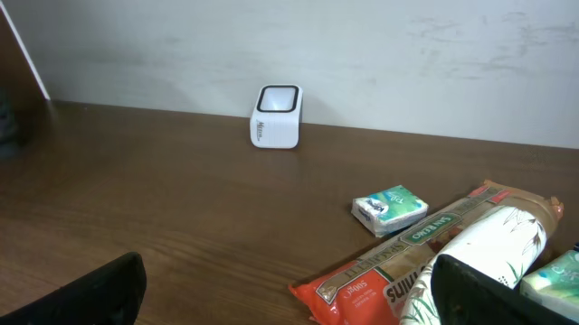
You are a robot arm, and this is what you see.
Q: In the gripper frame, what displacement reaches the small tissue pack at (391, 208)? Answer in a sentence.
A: It's 4.7 in right, 4.8 in down and 8.5 in forward.
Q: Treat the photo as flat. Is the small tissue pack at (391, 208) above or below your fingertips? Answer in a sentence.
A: In the photo, the small tissue pack at (391, 208) is above the fingertips.
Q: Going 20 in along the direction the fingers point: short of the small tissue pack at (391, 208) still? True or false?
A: false
